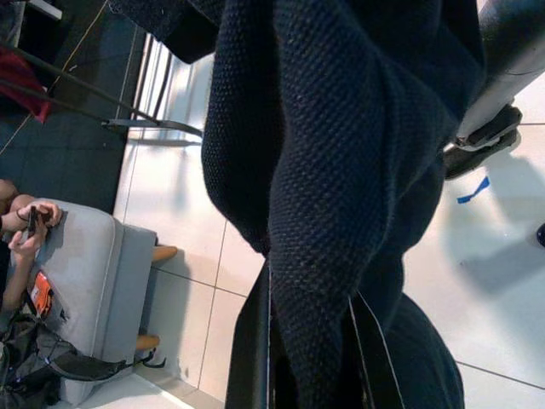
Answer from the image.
The estimated depth of the surface at x=516, y=366 from the camera is 0.706m.
The surface at x=318, y=323 sits 0.062m from the camera.
The distance of the surface at x=516, y=366 from the surface at x=318, y=326 is about 0.866m.
Looking through the camera, the surface at x=318, y=326 is about 0.062m away.
The surface at x=325, y=265 appears at a camera distance of 0.062m.
By my estimate, the surface at x=491, y=248 is 0.752m from the camera.
